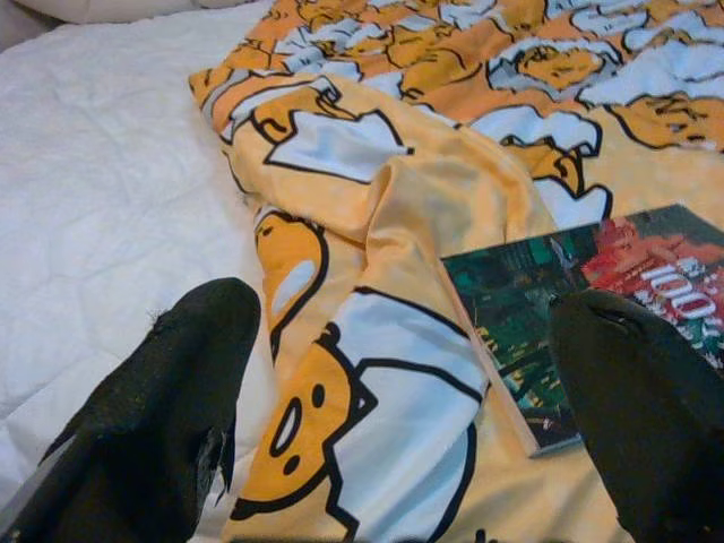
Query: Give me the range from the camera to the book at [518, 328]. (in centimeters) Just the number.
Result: 28.7
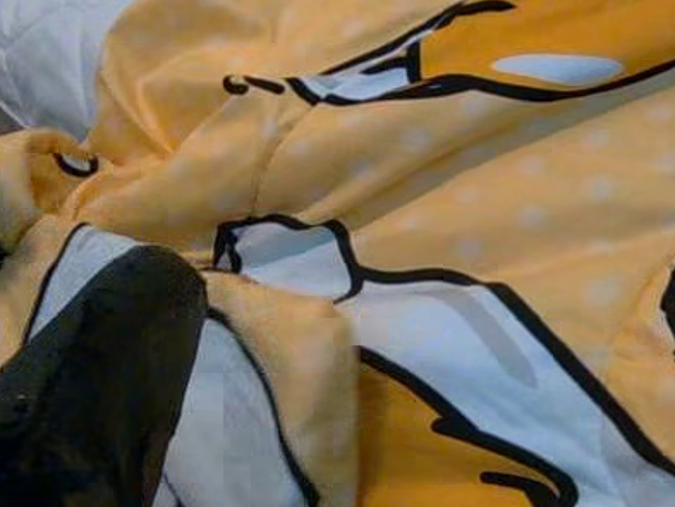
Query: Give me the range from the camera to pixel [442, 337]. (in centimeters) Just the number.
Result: 23.8
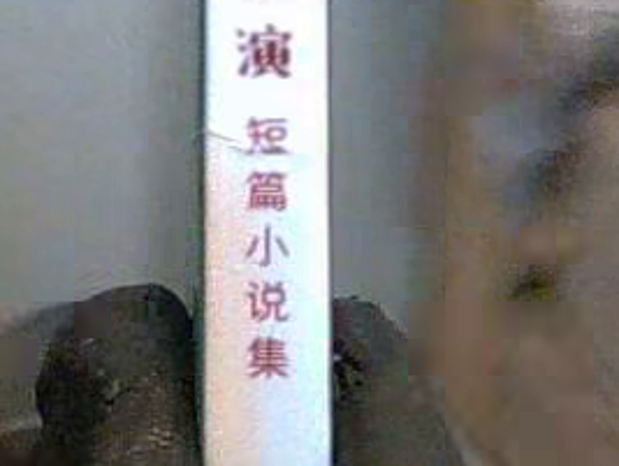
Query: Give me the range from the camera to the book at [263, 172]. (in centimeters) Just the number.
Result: 7.1
